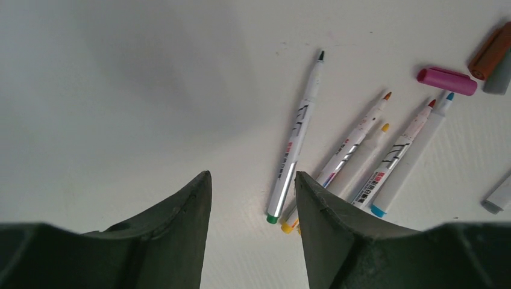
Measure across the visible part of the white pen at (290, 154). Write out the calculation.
Actual size ≈ 13.8 cm
Opposite edges: (270, 223), (323, 51)
Size in the image = √((323 - 270)² + (223 - 51)²) = 180 px
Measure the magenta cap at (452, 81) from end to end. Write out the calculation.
Actual size ≈ 4.4 cm
Opposite edges: (419, 72), (477, 88)
Size in the image = √((477 - 419)² + (88 - 72)²) = 60 px
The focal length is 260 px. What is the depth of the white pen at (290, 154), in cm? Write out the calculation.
Depth = focal length × actual size / size in the image = 260 × 13.8 / 180 = 19.9 cm
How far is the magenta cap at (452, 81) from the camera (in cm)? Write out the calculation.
Depth = focal length × actual size / size in the image = 260 × 4.4 / 60 = 19.1 cm
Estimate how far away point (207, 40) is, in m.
0.176
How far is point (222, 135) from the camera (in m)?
0.194
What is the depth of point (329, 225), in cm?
7.6
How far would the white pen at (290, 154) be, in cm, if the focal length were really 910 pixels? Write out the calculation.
Depth = focal length × actual size / size in the image = 910 × 13.8 / 180 = 69.8 cm
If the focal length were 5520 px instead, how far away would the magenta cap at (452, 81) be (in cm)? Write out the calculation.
Depth = focal length × actual size / size in the image = 5520 × 4.4 / 60 = 404.8 cm
